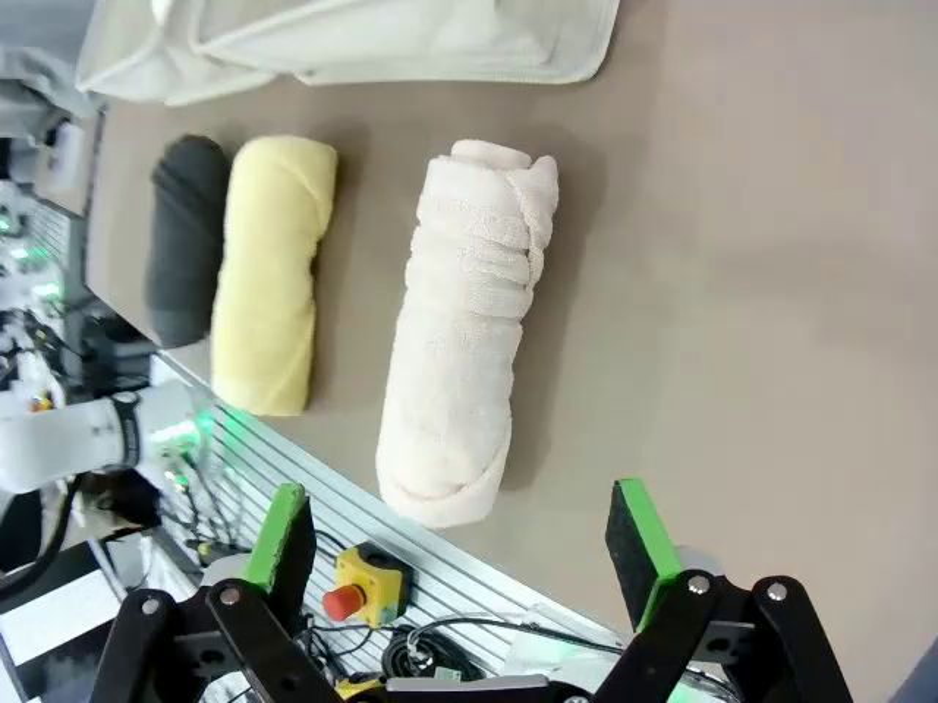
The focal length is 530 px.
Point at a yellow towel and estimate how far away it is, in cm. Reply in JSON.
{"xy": [282, 186], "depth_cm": 34.8}
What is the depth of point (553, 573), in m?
0.33
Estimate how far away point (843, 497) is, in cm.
22.7
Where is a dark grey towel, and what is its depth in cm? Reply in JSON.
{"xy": [194, 169], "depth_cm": 43.2}
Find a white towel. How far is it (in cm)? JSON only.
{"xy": [487, 205], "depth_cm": 25.9}
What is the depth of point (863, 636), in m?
0.22
